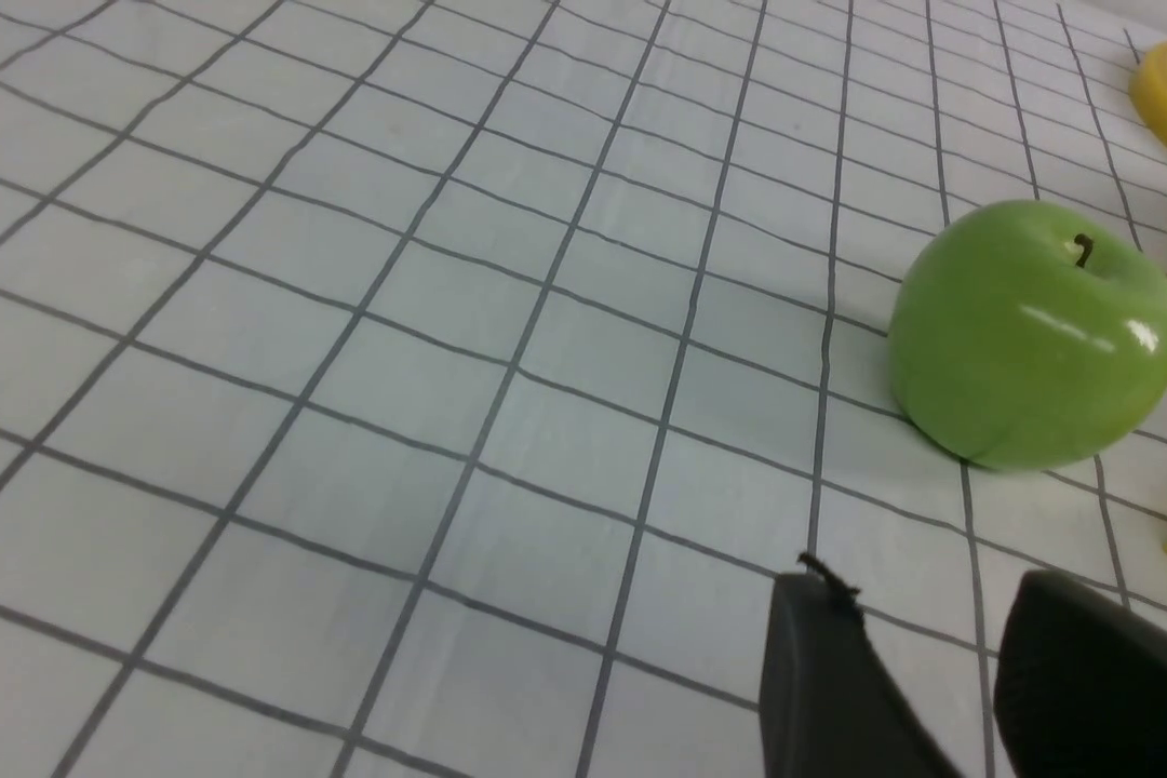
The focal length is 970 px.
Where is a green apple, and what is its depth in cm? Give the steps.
Location: (1037, 322)
Edges: (962, 457), (1098, 226)
Apparent span = √((1098 − 962)² + (457 − 226)²) = 268 px
True span ≈ 7.8 cm
Depth = focal length × true span / apparent span = 970 × 7.8 / 268 = 28.2 cm
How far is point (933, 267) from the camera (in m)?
0.29
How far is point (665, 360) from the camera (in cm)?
30.9
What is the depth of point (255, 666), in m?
0.21
